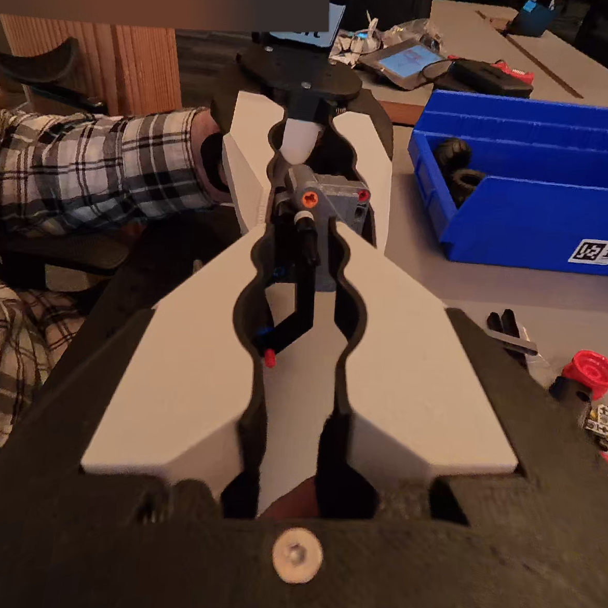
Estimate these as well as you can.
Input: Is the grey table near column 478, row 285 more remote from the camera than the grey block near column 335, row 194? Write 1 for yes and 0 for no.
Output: 1
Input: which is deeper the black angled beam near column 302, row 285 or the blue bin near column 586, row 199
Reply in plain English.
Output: The blue bin is further away.
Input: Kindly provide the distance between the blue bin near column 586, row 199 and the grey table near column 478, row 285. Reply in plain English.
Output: Roughly 113 mm.
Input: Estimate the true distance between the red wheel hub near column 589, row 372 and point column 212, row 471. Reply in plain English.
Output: The distance is about 337 mm.
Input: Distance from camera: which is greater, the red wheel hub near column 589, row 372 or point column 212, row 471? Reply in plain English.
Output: The red wheel hub near column 589, row 372 is more distant.
